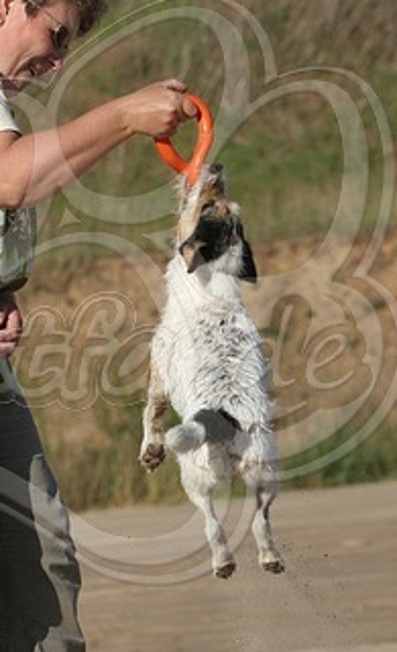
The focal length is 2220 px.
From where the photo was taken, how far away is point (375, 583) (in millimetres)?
14880

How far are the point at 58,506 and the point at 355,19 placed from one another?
87.3 feet

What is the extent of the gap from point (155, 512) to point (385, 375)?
6393 millimetres

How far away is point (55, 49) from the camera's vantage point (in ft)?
20.2

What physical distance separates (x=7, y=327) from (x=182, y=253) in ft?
2.40

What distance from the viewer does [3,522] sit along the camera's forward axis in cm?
641

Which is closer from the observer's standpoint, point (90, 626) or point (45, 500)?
point (45, 500)

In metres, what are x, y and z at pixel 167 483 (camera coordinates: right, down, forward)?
(-0.26, 1.34, 18.86)

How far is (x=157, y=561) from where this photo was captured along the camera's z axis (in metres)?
12.2

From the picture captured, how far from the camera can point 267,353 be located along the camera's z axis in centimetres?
632

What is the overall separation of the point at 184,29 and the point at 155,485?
13.5 m

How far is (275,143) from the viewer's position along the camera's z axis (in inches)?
1152

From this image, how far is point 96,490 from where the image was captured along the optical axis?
1907cm

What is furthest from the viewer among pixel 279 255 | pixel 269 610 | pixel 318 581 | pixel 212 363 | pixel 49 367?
pixel 279 255

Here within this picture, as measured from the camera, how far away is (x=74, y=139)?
18.2ft

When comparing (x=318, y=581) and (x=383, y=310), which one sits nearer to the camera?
(x=318, y=581)

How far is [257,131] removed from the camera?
97.5 ft

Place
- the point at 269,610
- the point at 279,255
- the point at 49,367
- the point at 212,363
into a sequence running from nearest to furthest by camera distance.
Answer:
the point at 212,363 < the point at 269,610 < the point at 49,367 < the point at 279,255

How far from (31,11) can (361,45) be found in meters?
26.4

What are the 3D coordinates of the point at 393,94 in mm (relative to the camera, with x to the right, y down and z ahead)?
(2730, -3229, 31087)

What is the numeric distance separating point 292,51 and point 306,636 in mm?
21577

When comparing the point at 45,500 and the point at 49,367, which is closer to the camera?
the point at 45,500

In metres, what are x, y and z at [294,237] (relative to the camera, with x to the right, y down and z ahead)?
(1.09, -1.01, 25.33)
